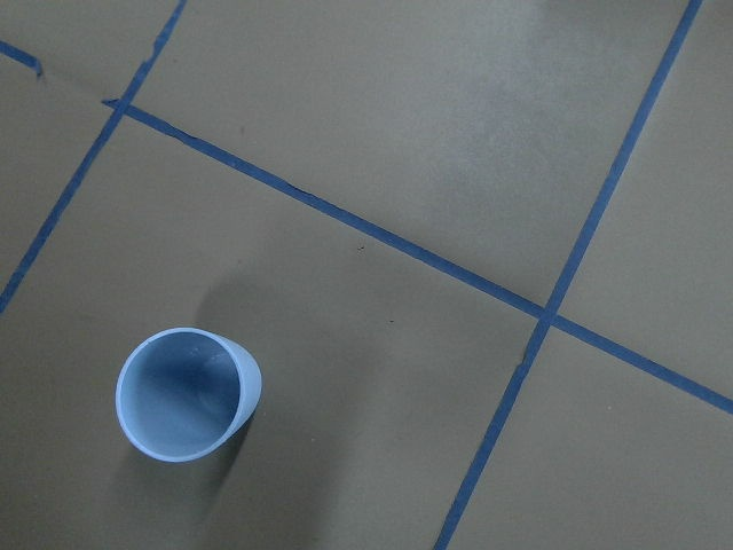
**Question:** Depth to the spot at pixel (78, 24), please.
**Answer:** 46.8 centimetres

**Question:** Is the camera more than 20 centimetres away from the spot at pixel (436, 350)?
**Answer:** Yes

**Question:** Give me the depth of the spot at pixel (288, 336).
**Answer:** 42.6 centimetres

